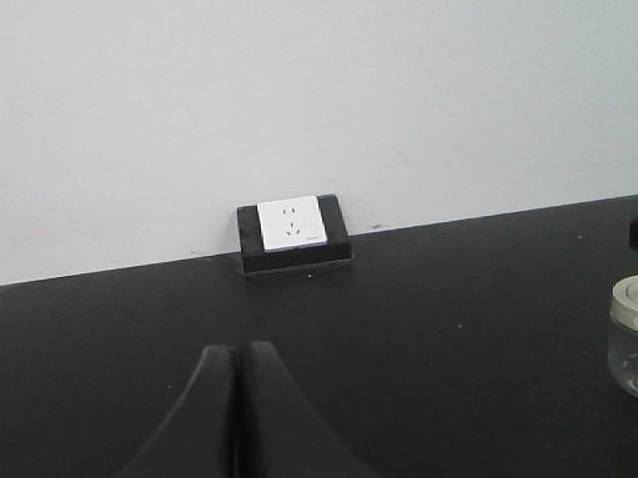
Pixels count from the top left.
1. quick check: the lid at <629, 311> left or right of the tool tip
right
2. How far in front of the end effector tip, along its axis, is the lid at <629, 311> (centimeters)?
28.8 cm
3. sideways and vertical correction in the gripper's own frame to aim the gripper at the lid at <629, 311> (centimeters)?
29.1 cm to the right and 15.0 cm down
